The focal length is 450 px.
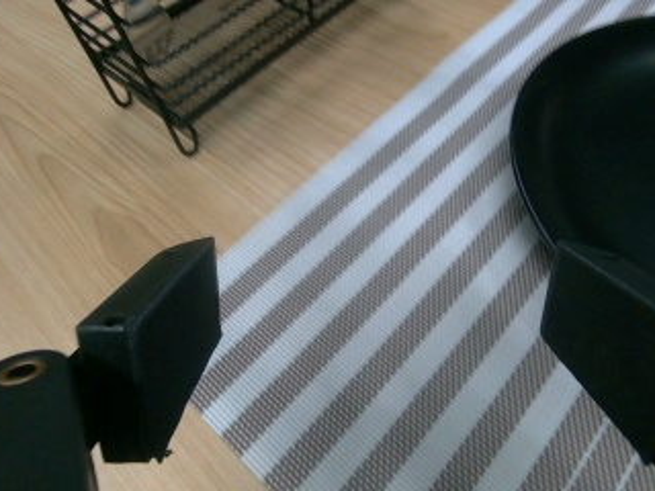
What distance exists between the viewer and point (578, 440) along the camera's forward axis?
0.512ft

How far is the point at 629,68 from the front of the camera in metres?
0.23

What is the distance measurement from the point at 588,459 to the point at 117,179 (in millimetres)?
245

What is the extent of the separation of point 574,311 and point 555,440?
9.5 cm

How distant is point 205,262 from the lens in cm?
9.2

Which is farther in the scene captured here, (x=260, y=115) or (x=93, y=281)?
(x=260, y=115)

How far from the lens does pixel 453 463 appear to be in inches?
6.13

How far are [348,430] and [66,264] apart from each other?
0.498ft

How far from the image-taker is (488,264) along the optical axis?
7.66 inches

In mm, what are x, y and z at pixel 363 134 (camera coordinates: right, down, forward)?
(20, -60, 240)

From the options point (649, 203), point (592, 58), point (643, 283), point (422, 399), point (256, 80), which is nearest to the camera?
point (643, 283)

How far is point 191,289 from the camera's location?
0.09 meters

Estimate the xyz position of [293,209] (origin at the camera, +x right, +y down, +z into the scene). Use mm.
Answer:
(-16, -17, 218)

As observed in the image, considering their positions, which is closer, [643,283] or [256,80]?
[643,283]

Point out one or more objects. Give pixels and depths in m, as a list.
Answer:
- rack [201, 50]: 0.289 m
- striped mat [385, 307]: 0.188 m

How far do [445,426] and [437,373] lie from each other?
0.064 feet

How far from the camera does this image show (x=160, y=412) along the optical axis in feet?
0.24

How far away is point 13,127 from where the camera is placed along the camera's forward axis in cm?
26.4
